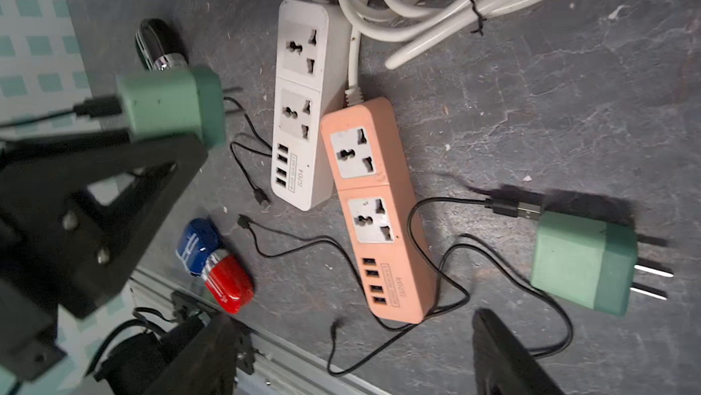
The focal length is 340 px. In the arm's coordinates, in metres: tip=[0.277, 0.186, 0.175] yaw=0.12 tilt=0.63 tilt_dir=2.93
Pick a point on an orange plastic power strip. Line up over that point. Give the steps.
Orange plastic power strip: at (358, 130)
Spot straight below the gripper: (495, 174)
Offset right in the picture ≈ -0.090 m
Offset up in the picture ≈ 0.022 m
Picture right, in the arm's axes = (cos(yaw), sin(yaw)) = (cos(0.12), sin(0.12)) = (0.993, 0.120)
Picture up, in the arm's axes = (-sin(yaw), cos(yaw)) = (-0.120, 0.993)
Move = offset right × picture right + offset up × picture up = -0.090 × (0.993, 0.120) + 0.022 × (-0.120, 0.993) = (-0.092, 0.011) m
New position = tip + move = (0.277, 0.186) + (-0.092, 0.011) = (0.185, 0.197) m
Length of the move = √((-0.092)² + 0.011²) = 0.093 m
Lined up before moving (within 0.02 m)? 0.093 ≥ 0.02, so no
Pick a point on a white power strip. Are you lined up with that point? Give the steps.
White power strip: at (314, 26)
Spot straight below the gripper: (495, 174)
Offset right in the picture ≈ -0.127 m
Offset up in the picture ≈ 0.090 m
Picture right, in the arm's axes = (cos(yaw), sin(yaw)) = (cos(0.12), sin(0.12)) = (0.993, 0.120)
Picture up, in the arm's axes = (-sin(yaw), cos(yaw)) = (-0.120, 0.993)
Move = offset right × picture right + offset up × picture up = -0.127 × (0.993, 0.120) + 0.090 × (-0.120, 0.993) = (-0.137, 0.074) m
New position = tip + move = (0.277, 0.186) + (-0.137, 0.074) = (0.140, 0.260) m
Length of the move = √((-0.137)² + 0.074²) = 0.156 m
Lined up (within 0.02 m)? 0.156 ≥ 0.02, so no
